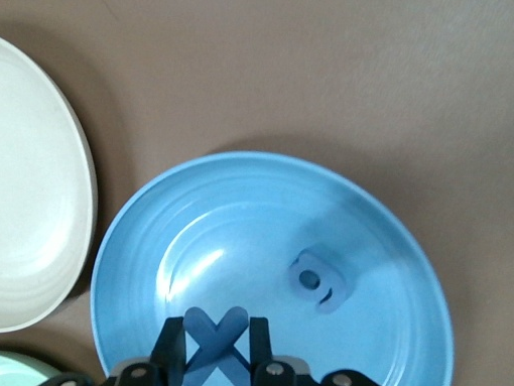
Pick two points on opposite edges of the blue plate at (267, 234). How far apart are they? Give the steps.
Physical size ≈ 18.5 cm
Edge pixels: (99, 249), (444, 300)
Size in the image = √((444 - 99)² + (300 - 249)²) = 349 px
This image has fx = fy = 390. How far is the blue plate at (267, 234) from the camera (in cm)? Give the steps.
Distance from the camera = focal length · physical size / size in the image = 390 · 18.5 / 349 = 20.7 cm
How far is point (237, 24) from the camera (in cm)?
21.1
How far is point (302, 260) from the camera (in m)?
0.211
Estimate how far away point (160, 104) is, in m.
0.232
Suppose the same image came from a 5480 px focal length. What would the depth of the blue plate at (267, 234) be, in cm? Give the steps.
Distance from the camera = focal length · physical size / size in the image = 5480 · 18.5 / 349 = 290.5 cm
